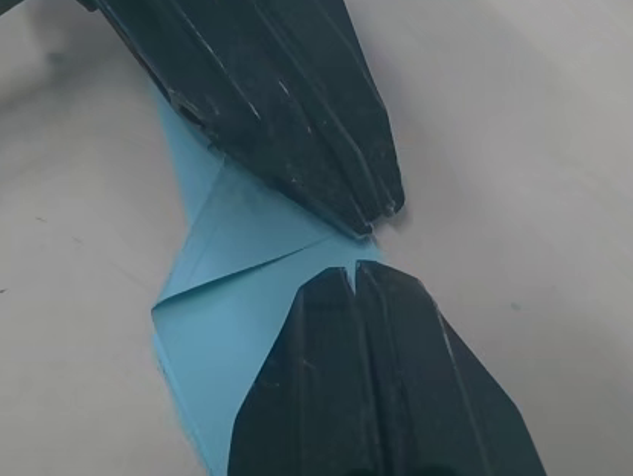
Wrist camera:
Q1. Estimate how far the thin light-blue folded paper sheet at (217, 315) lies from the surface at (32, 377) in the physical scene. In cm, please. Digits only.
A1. 3.3

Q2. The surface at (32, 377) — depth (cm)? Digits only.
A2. 10.1

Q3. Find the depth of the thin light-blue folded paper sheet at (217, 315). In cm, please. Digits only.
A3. 10.2

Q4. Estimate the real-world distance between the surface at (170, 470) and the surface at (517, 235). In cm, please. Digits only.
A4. 7.2

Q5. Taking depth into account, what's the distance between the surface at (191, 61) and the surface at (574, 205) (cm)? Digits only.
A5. 7.5

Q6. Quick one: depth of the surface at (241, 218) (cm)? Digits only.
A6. 11.0

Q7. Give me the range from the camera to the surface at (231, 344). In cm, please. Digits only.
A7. 9.9

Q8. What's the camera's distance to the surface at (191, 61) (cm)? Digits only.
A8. 9.6

